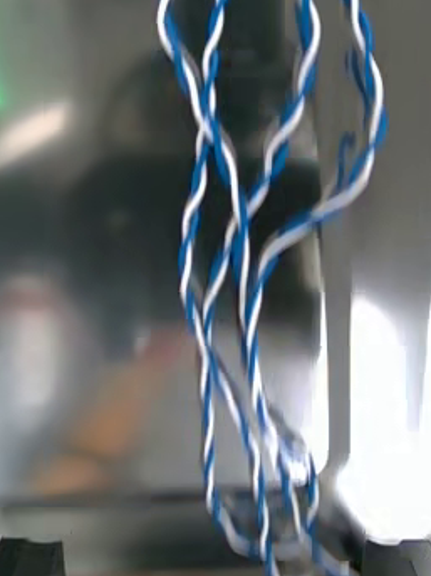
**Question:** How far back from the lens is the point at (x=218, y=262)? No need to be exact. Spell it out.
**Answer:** thirteen centimetres

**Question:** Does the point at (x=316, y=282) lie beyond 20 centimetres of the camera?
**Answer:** nope

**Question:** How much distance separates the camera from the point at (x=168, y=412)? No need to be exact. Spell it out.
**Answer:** fifteen centimetres

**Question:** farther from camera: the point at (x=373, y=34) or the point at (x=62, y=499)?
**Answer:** the point at (x=62, y=499)

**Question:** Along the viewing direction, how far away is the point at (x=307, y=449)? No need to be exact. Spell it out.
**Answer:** fifteen centimetres

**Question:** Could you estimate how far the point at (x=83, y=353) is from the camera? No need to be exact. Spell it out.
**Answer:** fourteen centimetres

